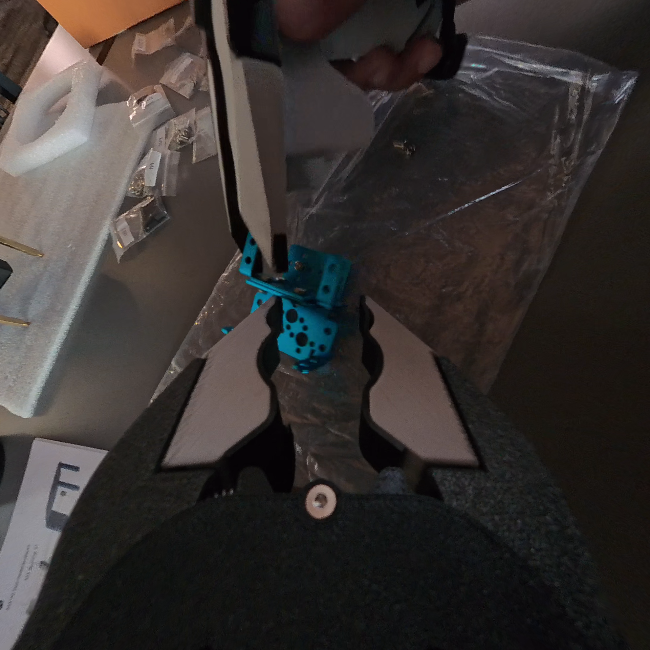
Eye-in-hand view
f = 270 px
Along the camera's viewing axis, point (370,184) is 175 millimetres out.
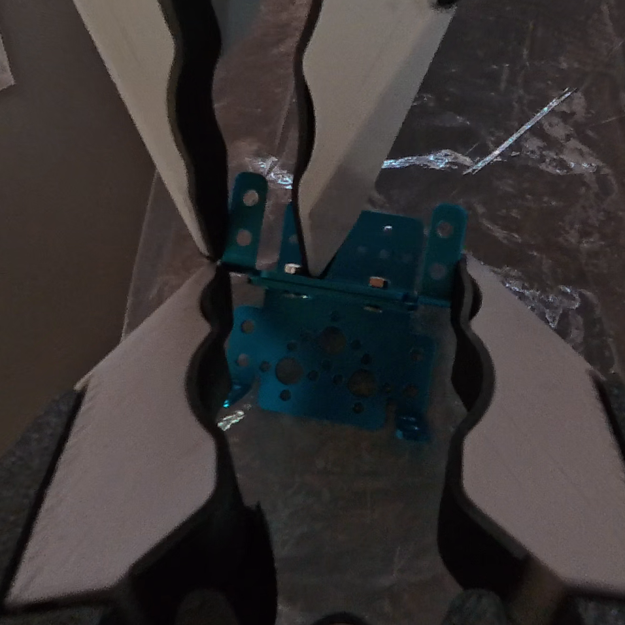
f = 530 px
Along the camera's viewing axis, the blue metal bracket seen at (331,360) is 148 millimetres out.
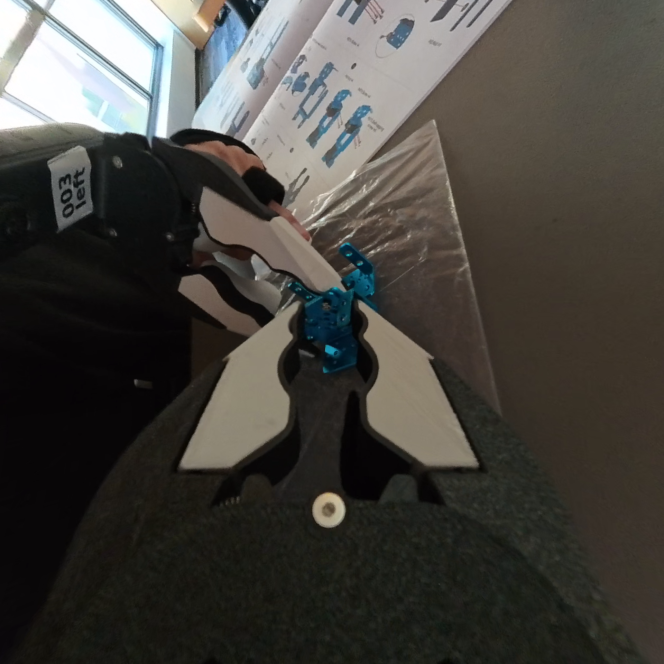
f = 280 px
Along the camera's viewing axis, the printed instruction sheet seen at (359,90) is 233 millimetres out.
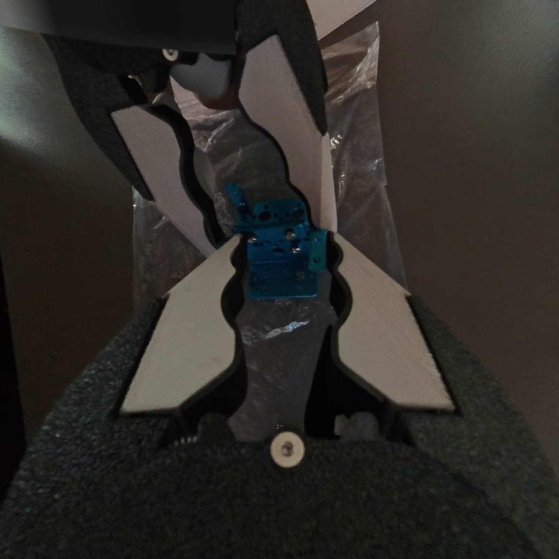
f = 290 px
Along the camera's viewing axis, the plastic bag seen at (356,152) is 178 millimetres out.
